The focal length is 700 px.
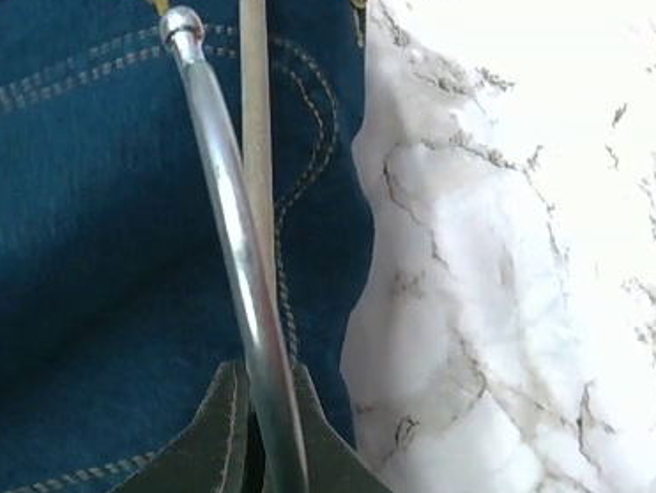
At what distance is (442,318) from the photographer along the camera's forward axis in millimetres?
291

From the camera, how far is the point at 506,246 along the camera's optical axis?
0.945 feet

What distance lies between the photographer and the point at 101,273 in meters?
0.17

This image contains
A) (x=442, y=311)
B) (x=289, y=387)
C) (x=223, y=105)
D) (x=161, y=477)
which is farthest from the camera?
(x=442, y=311)

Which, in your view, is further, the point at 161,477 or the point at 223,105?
the point at 223,105

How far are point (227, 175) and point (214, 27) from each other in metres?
0.05

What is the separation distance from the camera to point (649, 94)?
28.1 cm

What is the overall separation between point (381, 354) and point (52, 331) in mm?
157

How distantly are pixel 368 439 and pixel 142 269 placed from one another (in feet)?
0.51

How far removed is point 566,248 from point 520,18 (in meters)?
0.10

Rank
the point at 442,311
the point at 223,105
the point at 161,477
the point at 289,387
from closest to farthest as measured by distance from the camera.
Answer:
the point at 161,477
the point at 289,387
the point at 223,105
the point at 442,311

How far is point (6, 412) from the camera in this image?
0.564ft

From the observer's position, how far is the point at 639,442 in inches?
10.21

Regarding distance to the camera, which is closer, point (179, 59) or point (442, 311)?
point (179, 59)

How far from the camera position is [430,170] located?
304 millimetres

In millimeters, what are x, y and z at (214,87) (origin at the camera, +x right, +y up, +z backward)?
(-24, 34, -150)

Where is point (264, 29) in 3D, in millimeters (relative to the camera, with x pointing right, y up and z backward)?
(-15, 51, -165)

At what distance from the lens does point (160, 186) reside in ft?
0.54

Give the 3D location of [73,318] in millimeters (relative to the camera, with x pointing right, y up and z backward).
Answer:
(-65, -19, -174)

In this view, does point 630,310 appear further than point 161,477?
Yes

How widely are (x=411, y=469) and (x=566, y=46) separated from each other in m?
0.19

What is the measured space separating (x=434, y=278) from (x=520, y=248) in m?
0.04

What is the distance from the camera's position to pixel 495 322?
28.4cm
